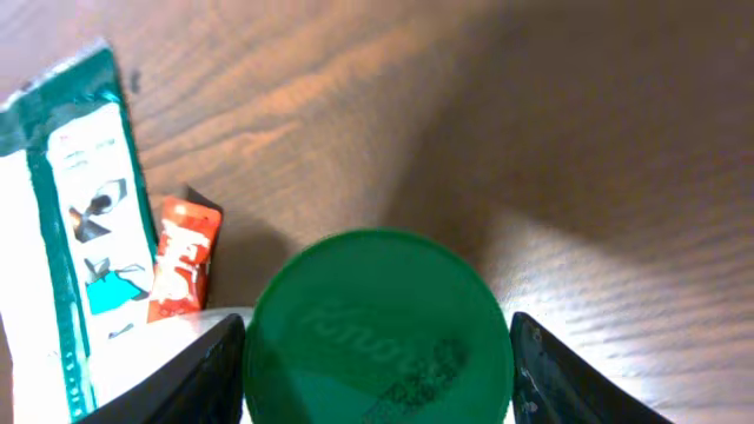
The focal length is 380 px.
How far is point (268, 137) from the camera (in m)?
0.20
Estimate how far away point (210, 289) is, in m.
0.23
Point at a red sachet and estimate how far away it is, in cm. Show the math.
Position in the image: (192, 222)
Endpoints: (177, 314), (193, 204)
Size in pixels = √((193 − 177)² + (314 − 204)²) = 111 px
Actual size ≈ 6.5 cm
Distance from the camera = focal length × actual size ÷ size in pixels = 380 × 6.5 ÷ 111 = 22.3 cm
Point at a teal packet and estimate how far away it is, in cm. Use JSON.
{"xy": [77, 230], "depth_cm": 25.4}
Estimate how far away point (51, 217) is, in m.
0.26
